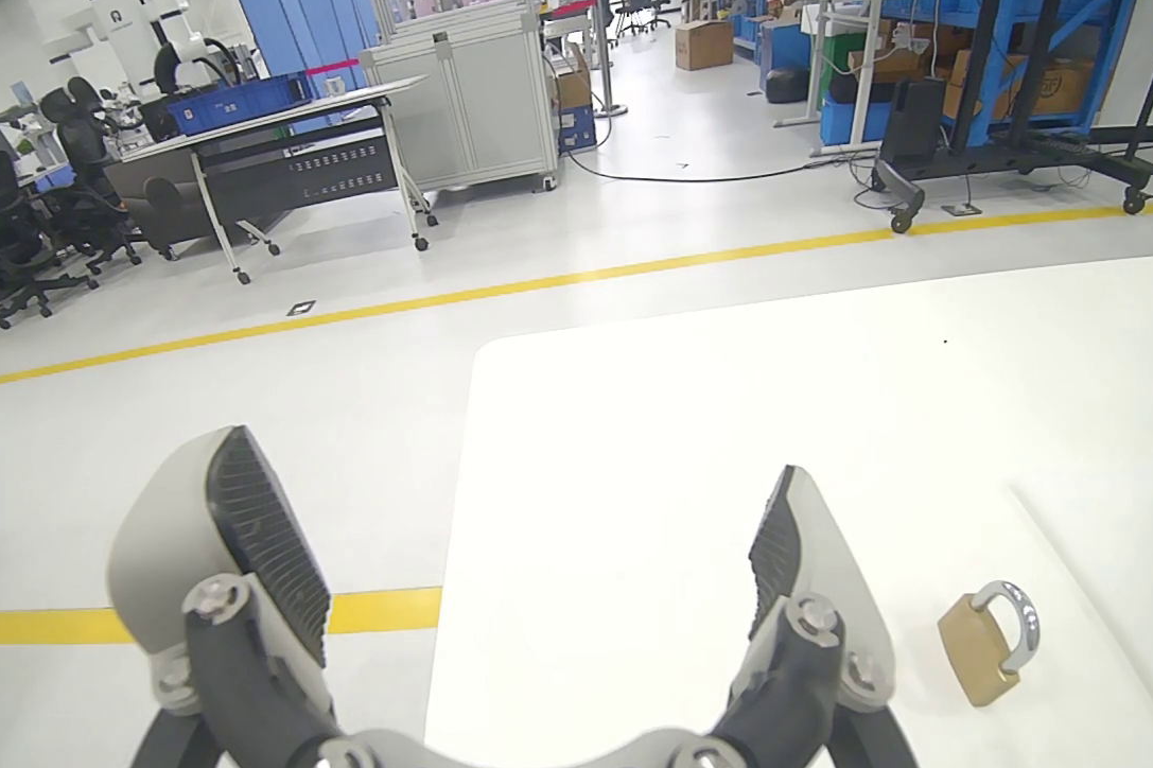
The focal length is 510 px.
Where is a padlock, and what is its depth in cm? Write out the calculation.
Position in the image: (985, 653)
Edges: (970, 593), (1016, 684)
Size in pixels = sqrt((1016 - 970)^2 + (684 - 593)^2) = 102 px
True size ≈ 4.4 cm
Depth = focal length * true size / size in pixels = 510 * 4.4 / 102 = 22.0 cm
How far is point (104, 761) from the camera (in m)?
1.006
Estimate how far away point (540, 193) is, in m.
2.916
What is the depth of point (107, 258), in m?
3.595
